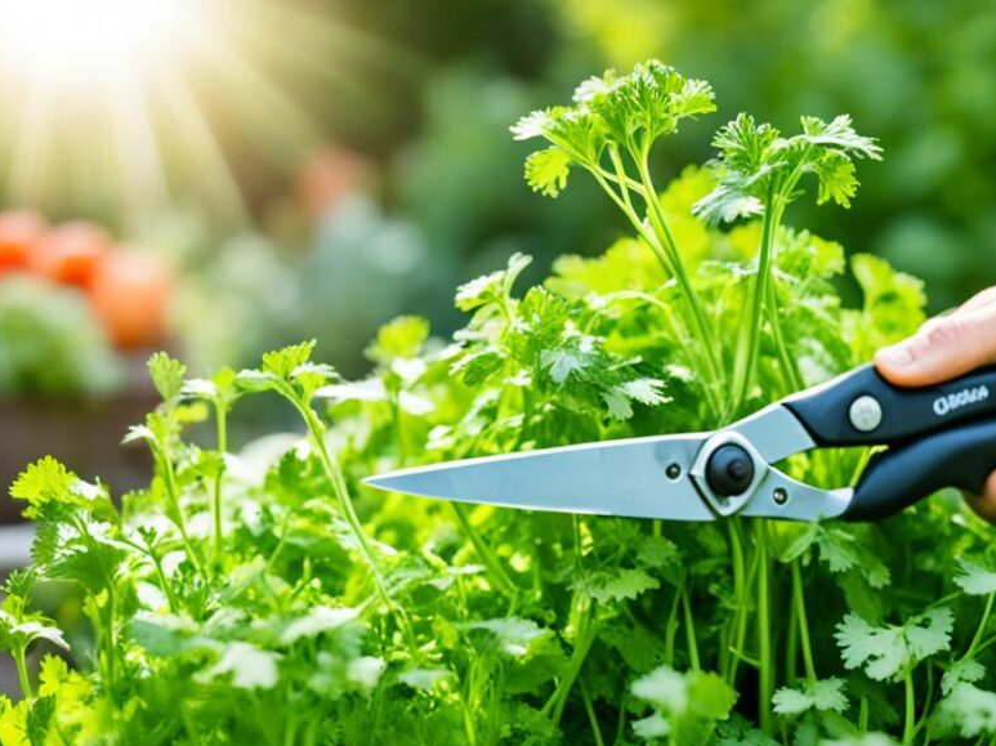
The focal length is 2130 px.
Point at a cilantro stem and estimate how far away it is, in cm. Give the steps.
Location: (679, 273)
Opposite edges: (637, 151), (718, 406)
Size in pixels = sqrt((718 - 637)^2 + (406 - 151)^2) = 268 px
Real size: about 7.6 cm
Distance from the camera = focal length * real size / size in pixels = 2130 * 7.6 / 268 = 60.4 cm
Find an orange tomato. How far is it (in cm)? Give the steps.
Location: (132, 296)
Opposite edges: (126, 249), (137, 348)
Size in pixels = sqrt((137 - 126)^2 + (348 - 249)^2) = 100 px
Real size: about 6.6 cm
Distance from the camera = focal length * real size / size in pixels = 2130 * 6.6 / 100 = 140.6 cm
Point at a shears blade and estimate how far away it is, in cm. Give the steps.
Location: (570, 479)
Opposite edges: (365, 482), (687, 479)
Size in pixels = sqrt((687 - 365)^2 + (482 - 479)^2) = 322 px
Real size: about 9.2 cm
Distance from the camera = focal length * real size / size in pixels = 2130 * 9.2 / 322 = 60.9 cm
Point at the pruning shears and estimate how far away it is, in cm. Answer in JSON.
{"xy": [844, 418], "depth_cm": 62.1}
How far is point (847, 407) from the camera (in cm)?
62.2
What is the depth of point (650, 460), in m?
0.608
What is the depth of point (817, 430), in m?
0.619
